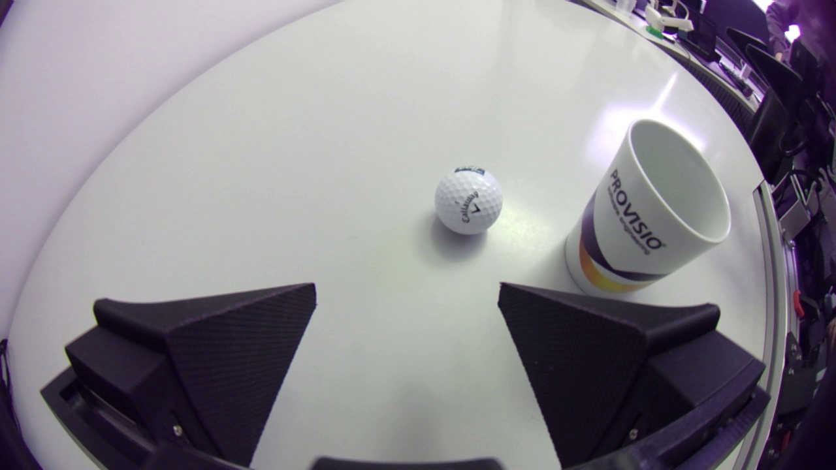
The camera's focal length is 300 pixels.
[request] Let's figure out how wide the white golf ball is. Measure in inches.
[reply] ~1.6 inches
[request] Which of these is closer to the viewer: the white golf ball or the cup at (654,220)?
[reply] The cup
